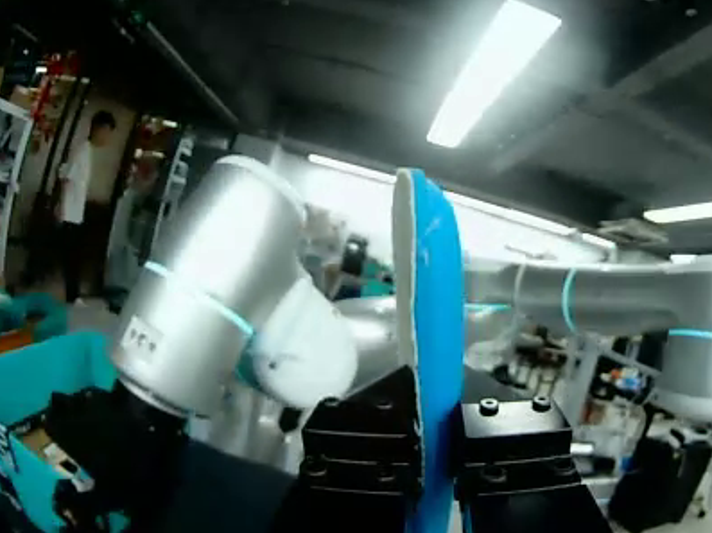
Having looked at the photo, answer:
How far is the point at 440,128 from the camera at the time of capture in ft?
10.035

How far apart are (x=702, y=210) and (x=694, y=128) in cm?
108.6

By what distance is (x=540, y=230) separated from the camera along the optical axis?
14.791 feet

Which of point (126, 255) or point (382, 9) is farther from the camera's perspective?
point (126, 255)

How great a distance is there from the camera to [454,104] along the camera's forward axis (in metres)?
2.540

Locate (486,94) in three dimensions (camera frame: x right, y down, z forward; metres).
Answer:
(0.831, -1.135, 2.205)

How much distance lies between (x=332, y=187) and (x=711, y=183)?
4.409 metres

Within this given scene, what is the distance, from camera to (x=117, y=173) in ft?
12.114

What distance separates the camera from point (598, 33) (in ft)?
5.646

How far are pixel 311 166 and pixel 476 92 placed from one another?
9.396 feet

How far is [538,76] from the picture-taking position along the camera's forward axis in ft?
7.949

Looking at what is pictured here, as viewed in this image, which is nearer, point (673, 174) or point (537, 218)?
point (673, 174)

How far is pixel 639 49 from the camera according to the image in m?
1.539

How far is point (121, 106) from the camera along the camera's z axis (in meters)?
3.444

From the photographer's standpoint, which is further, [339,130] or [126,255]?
[339,130]

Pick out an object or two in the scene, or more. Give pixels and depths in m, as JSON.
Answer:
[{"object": "ceiling strip lamp", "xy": [492, 67], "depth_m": 1.883}]

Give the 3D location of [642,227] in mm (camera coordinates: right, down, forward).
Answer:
(3741, -458, 3944)

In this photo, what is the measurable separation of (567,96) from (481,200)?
2.119m
